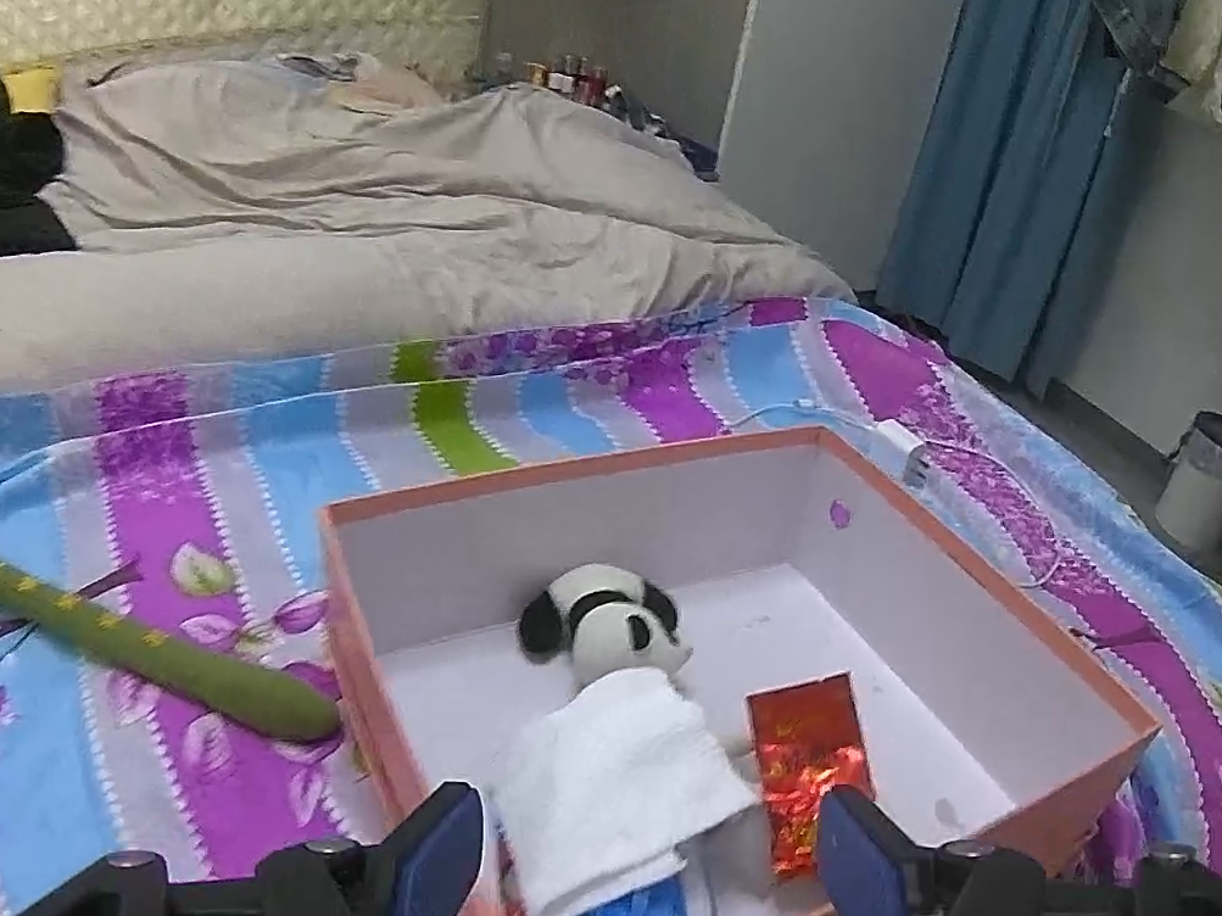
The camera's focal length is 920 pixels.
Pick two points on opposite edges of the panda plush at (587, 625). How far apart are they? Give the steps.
Actual span ≈ 10.1 cm
Edge pixels: (517, 633), (679, 616)
Span in pixels = sqrt((679 - 517)^2 + (633 - 616)^2) = 163 px
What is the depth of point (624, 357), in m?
0.80
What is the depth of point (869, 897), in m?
0.11
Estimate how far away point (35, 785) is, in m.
0.41
